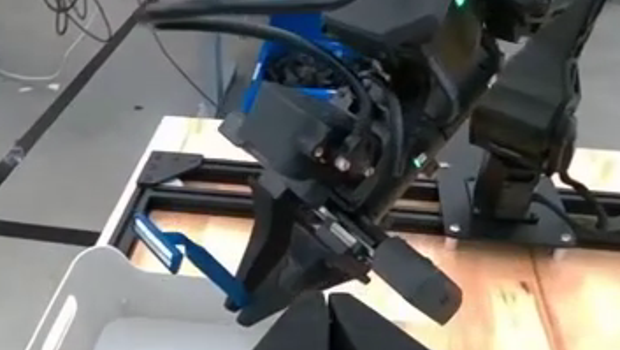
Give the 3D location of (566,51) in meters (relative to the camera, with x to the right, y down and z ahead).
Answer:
(0.206, -0.098, 0.480)

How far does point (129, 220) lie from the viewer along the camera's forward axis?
1.818 feet

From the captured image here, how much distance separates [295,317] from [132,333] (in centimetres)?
40.6

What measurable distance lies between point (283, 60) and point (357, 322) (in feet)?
7.32

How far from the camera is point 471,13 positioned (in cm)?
27.0

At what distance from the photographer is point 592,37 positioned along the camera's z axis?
120.16 inches

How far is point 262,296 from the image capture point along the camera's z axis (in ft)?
1.08

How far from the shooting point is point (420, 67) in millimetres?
274

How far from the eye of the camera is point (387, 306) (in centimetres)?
50.4

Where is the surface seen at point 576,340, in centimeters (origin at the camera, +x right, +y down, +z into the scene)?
(22.6, 14.1, 48.4)

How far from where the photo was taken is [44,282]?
5.032 feet

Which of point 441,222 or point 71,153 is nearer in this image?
point 441,222

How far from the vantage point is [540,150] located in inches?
19.92

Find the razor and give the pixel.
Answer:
(213, 273)

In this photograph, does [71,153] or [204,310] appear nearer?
[204,310]

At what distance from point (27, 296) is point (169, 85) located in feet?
4.04

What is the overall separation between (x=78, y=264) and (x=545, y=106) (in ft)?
1.30
